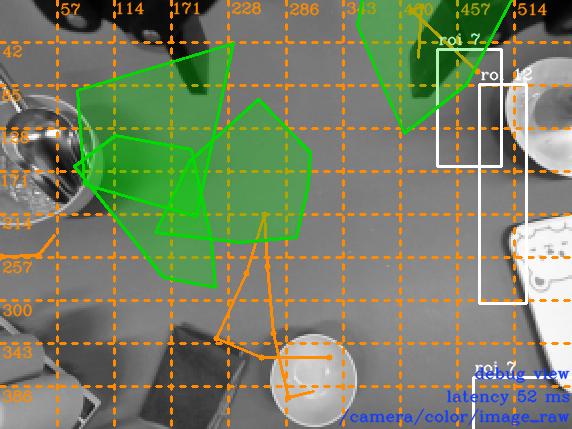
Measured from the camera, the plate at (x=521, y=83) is 610 millimeters away.
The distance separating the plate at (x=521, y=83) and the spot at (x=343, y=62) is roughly 318 millimeters.
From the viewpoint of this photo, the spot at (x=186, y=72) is 127 millimeters away.
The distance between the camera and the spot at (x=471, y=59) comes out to 650 millimeters.
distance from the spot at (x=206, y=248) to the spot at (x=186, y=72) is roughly 459 millimeters
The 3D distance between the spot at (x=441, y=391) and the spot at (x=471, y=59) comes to 589 millimeters.
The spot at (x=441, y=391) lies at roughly 527 millimeters from the camera.
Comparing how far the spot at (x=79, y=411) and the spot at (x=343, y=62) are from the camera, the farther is the spot at (x=343, y=62).
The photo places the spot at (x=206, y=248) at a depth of 563 millimeters.
